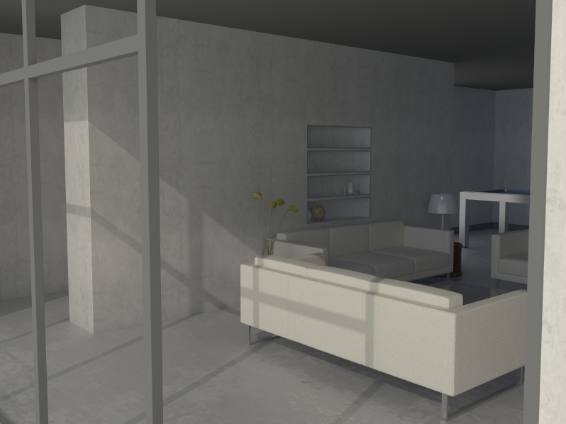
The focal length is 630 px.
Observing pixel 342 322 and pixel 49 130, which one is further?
pixel 49 130

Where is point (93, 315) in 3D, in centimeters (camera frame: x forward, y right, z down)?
(495, -146, 80)

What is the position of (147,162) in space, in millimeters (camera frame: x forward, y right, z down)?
(1881, -402, -149)

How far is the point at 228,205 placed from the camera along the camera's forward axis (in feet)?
18.6

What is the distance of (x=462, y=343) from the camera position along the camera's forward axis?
3.25m

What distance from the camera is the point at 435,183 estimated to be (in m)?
7.57

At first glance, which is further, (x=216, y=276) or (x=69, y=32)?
(x=216, y=276)

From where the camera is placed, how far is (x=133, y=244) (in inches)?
201

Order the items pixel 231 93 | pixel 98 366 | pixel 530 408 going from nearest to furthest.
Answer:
pixel 530 408
pixel 98 366
pixel 231 93

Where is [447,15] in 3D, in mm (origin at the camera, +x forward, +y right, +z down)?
(4938, 1309, -1569)

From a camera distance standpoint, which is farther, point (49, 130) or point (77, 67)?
point (49, 130)

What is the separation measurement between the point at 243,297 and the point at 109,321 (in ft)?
3.87

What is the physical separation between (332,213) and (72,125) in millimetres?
2905

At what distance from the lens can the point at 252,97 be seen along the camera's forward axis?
575cm

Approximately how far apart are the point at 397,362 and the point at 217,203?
2.58 m

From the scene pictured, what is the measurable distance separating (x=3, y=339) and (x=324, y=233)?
9.55 feet

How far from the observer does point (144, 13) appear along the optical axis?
6.03ft

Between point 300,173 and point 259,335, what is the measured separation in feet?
6.26

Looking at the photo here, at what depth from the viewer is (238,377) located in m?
3.98

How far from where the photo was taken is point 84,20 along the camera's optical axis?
475 centimetres

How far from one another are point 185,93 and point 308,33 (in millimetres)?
1333

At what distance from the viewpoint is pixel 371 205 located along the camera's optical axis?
6.88 meters

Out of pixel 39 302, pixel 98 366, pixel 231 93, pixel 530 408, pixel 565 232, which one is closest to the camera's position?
pixel 565 232
